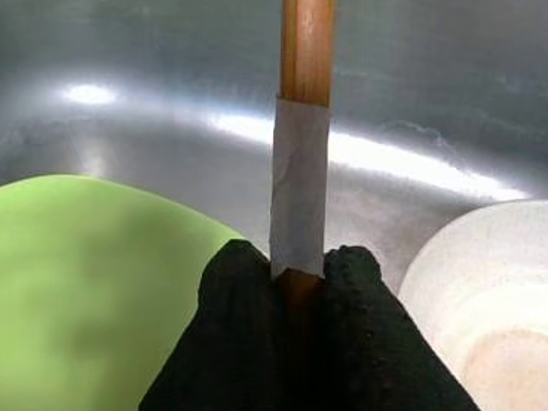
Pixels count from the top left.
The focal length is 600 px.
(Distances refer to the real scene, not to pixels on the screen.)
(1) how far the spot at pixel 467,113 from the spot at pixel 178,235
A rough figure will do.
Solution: 181mm
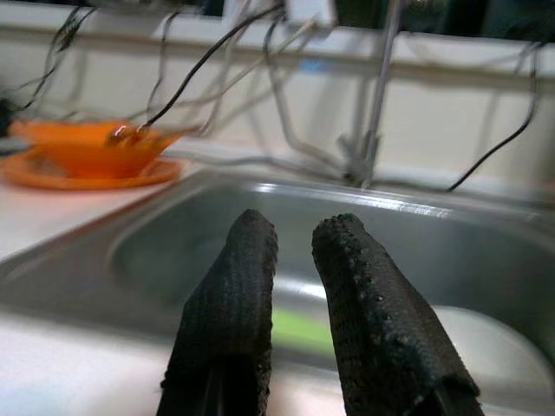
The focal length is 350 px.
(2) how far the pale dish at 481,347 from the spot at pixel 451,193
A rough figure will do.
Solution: 248mm
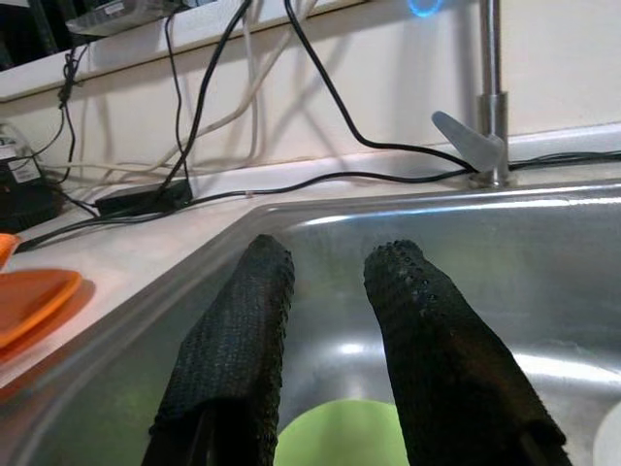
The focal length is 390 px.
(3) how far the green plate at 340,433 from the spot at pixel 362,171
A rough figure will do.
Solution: 284mm
